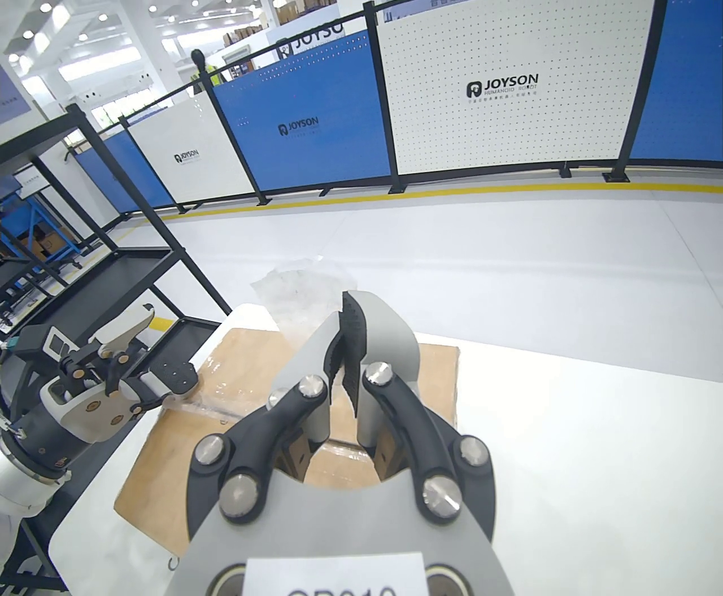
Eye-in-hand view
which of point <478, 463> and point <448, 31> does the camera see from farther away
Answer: Comparing point <448, 31> and point <478, 463>, the more distant object is point <448, 31>.
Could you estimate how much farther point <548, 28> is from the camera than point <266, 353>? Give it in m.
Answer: Taking point <266, 353> as the reference, point <548, 28> is farther away by 0.969 metres.
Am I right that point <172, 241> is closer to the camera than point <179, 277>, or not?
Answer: Yep
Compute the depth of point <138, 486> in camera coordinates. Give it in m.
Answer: In camera coordinates, point <138, 486> has a depth of 0.253 metres.
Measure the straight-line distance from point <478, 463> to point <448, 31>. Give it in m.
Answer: Measured point to point, point <478, 463> and point <448, 31> are 2.230 metres apart.
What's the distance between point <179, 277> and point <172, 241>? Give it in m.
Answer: As the crow flies, point <179, 277> to point <172, 241> is 1.540 metres.
